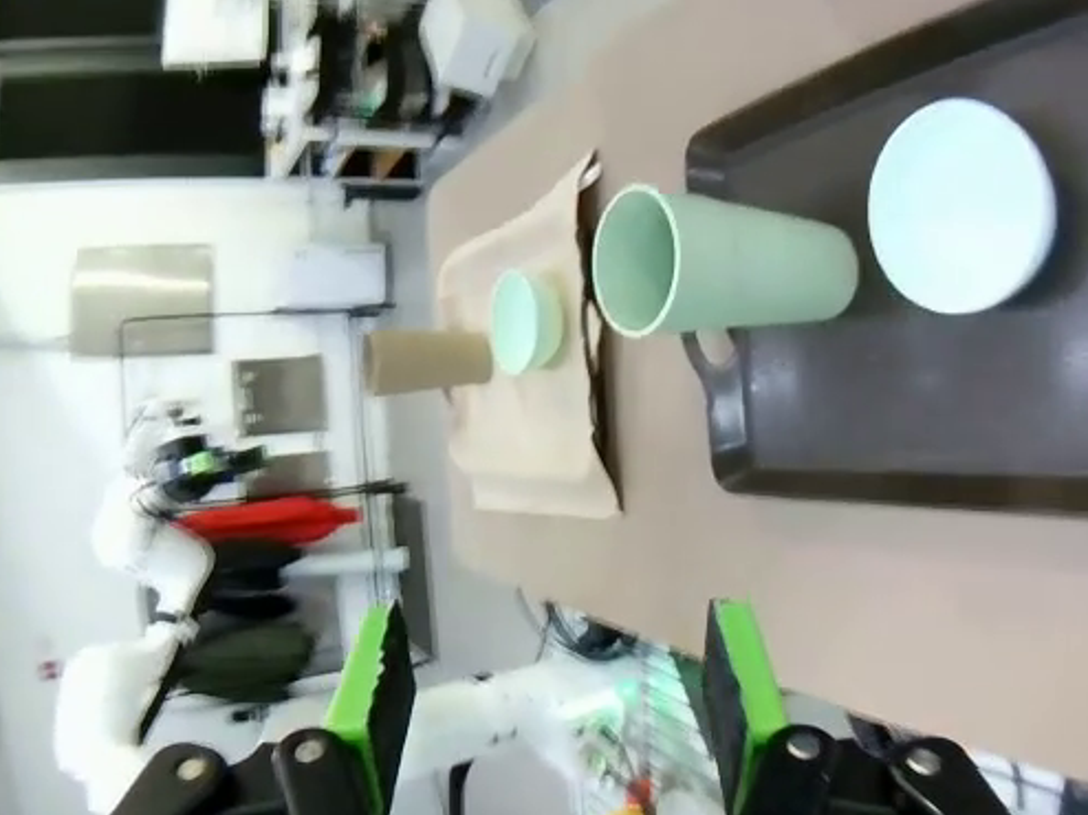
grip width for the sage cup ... 73 millimeters
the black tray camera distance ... 396 millimeters
